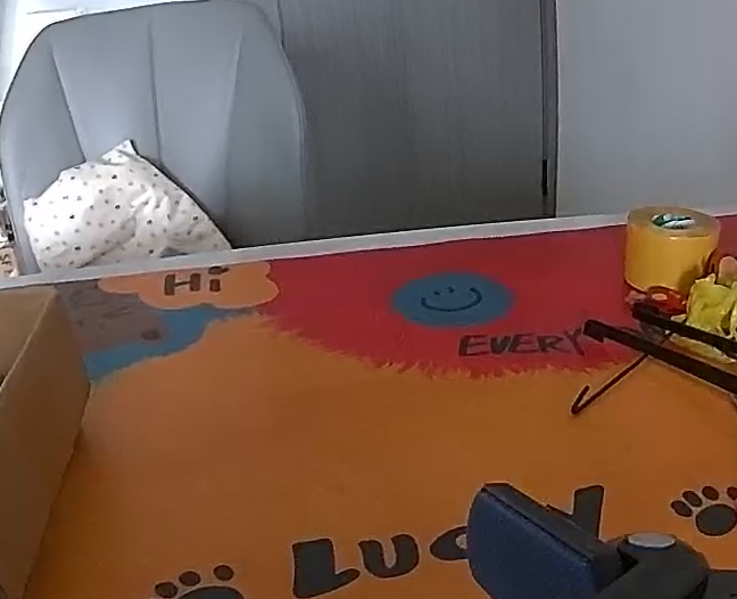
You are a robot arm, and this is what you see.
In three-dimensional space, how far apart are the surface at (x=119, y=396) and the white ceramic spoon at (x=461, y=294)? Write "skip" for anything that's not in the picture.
skip
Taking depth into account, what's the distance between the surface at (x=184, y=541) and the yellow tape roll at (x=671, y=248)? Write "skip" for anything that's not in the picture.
0.434 meters.
